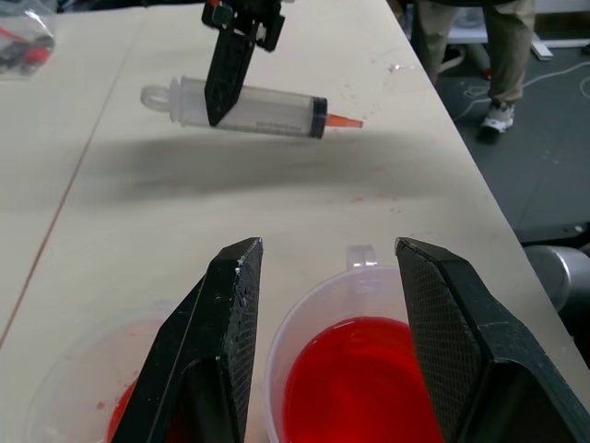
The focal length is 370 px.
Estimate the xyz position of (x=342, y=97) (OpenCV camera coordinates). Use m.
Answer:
(0.055, -0.143, 0.412)

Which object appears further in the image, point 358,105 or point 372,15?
point 372,15

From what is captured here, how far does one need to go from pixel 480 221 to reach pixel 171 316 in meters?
0.289

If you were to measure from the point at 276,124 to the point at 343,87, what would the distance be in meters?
0.154

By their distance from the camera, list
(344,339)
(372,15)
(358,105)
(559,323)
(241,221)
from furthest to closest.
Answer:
1. (372,15)
2. (358,105)
3. (241,221)
4. (559,323)
5. (344,339)

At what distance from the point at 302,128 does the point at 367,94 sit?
13.8 centimetres

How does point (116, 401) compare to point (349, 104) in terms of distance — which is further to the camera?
point (349, 104)

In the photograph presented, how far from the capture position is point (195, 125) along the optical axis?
1.007 feet

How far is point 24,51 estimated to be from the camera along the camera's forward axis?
19.00 inches

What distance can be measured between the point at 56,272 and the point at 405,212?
0.280 meters

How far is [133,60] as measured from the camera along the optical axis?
1.587 feet

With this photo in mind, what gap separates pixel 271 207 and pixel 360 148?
11.2 cm

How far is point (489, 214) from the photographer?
30.0cm

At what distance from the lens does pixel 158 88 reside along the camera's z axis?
11.91 inches

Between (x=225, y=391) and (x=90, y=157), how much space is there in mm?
366

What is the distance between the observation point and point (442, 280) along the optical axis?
72 millimetres

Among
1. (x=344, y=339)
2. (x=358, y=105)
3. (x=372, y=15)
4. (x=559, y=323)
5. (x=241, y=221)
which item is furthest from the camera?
(x=372, y=15)

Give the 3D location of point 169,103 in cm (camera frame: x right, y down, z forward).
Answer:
(-10.2, -10.0, 30.1)

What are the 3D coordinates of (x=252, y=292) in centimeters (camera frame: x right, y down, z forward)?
(-1.0, 1.6, 8.5)

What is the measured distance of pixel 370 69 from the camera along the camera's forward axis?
0.450m

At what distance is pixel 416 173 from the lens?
33.4cm

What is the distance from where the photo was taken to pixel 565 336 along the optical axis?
235 millimetres

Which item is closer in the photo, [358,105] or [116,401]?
[116,401]
